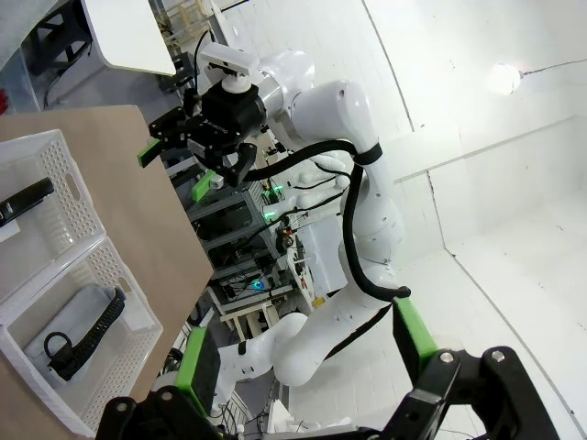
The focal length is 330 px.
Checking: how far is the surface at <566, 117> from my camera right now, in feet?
11.6

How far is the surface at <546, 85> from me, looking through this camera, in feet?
11.1

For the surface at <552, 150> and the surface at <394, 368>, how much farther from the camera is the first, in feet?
2.4

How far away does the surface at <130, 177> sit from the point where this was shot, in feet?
2.5

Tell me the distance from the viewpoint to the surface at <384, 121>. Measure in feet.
12.7

